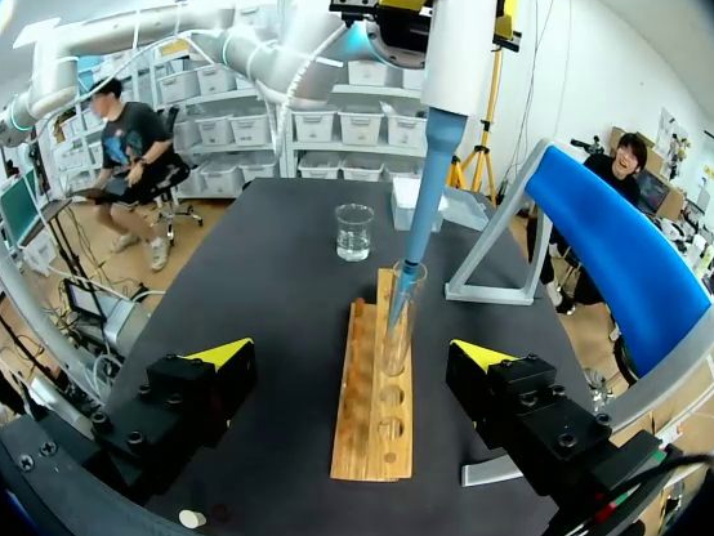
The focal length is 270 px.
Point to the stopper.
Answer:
(192, 517)

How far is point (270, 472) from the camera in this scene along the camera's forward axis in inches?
8.52

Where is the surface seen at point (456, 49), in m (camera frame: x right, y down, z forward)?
(0.037, -0.078, 0.070)

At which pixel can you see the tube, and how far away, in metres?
(398, 327), 0.187 metres

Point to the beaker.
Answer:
[355, 231]

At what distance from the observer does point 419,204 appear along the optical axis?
0.120 m

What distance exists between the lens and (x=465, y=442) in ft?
0.807

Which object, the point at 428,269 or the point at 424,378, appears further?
the point at 428,269

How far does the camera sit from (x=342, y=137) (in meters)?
1.735

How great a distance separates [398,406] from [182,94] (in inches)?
90.40

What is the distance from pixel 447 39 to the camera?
6.9 centimetres

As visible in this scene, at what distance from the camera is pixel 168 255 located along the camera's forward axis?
157.4cm

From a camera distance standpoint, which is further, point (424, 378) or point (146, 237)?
point (146, 237)

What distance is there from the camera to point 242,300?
0.396m

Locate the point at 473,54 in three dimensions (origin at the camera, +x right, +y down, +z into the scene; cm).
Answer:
(4.4, -7.7, 7.0)

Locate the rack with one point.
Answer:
(371, 398)

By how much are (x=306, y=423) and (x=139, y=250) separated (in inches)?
82.70

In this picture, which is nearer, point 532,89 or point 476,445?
point 476,445

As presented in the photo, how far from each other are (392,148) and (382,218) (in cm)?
135.2

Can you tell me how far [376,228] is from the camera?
0.562 metres

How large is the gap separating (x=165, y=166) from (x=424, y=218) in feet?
6.266
